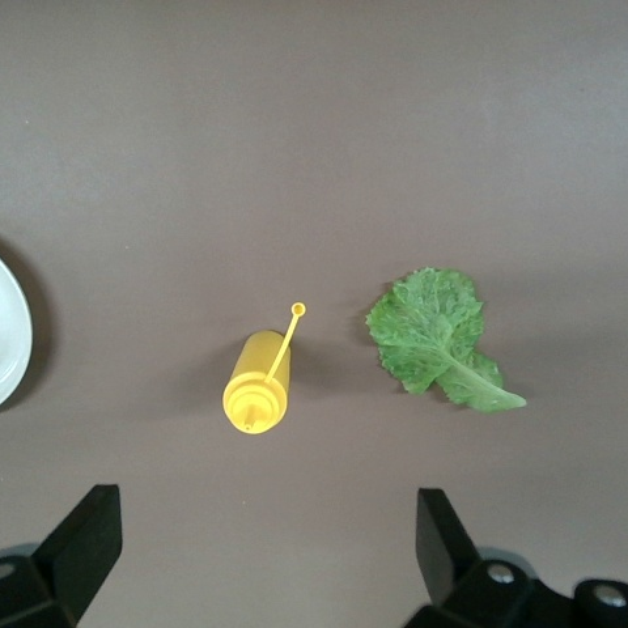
The green lettuce leaf is located 13.8 inches from the end effector's fingertips.
The distance separating the yellow squeeze bottle from the fingertips is 7.8 inches.
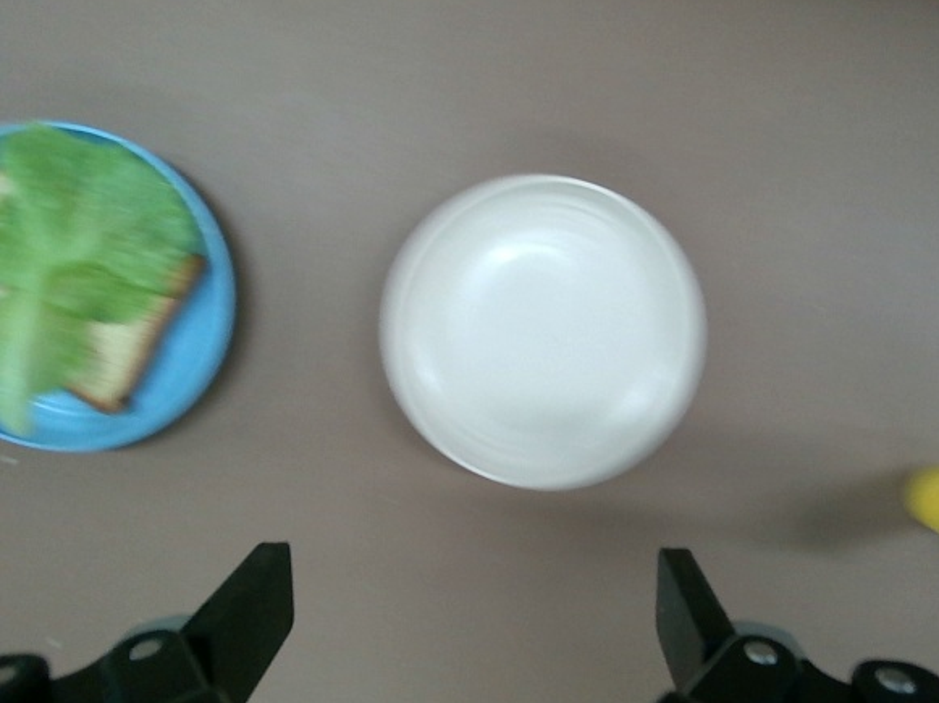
The blue plate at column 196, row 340 is located 12.1 inches from the end effector's fingertips.
The distance separating the lettuce from the fingertips is 12.7 inches.
